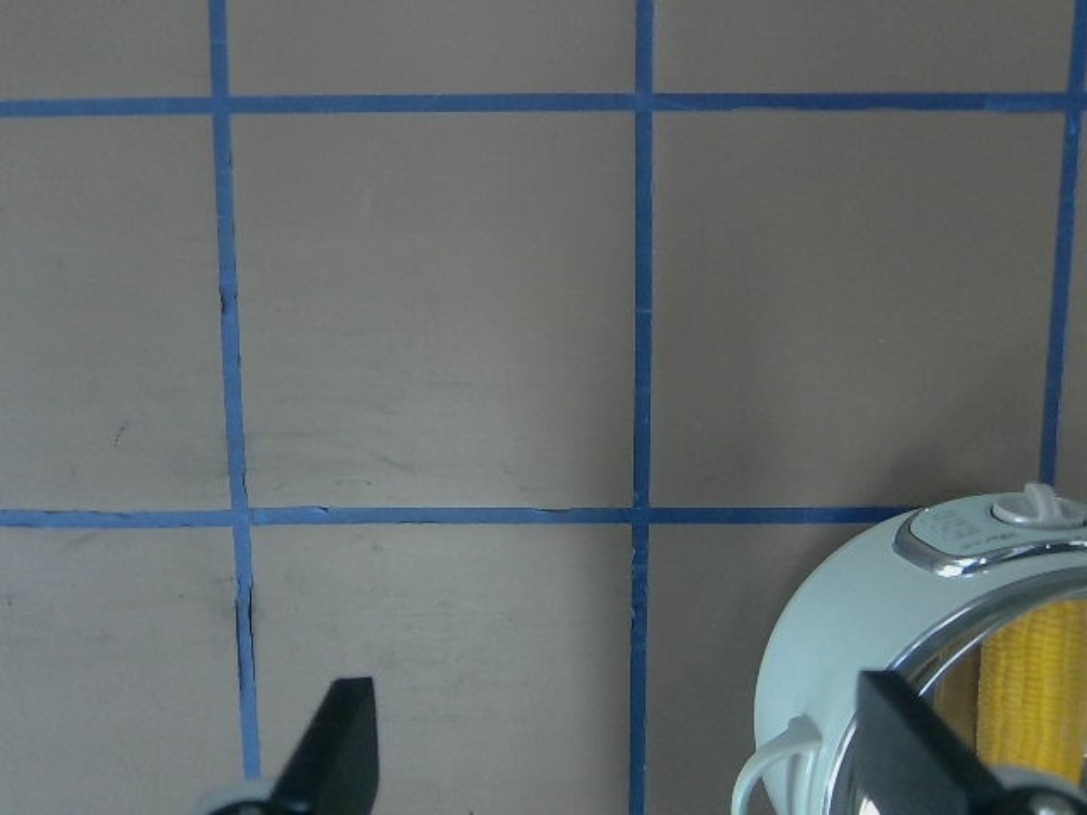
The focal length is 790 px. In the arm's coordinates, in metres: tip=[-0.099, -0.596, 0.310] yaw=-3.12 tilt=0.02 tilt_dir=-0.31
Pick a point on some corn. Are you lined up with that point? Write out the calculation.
Corn: pixel (1031, 686)
Going straight down, the gripper lands at: (578, 455)
Gap right in the image ~ 0.220 m
Gap up in the image ~ -0.104 m
Image right, in the arm's axes = (cos(yaw), sin(yaw)) = (cos(-3.12), sin(-3.12)) = (-1.000, -0.022)
Image up, in the arm's axes = (-sin(yaw), cos(yaw)) = (0.022, -1.000)
Move = gap right * image right + gap up * image up = 0.220 * (-1.000, -0.022) + (-0.104) * (0.022, -1.000) = (-0.222, 0.099) m
Target = tip + move = (-0.099, -0.596) + (-0.222, 0.099) = (-0.321, -0.497) m
Length of the move = sqrt((-0.222)**2 + 0.099**2) = 0.243 m
Lined up (within 0.02 m)? 0.243 >= 0.02, so no
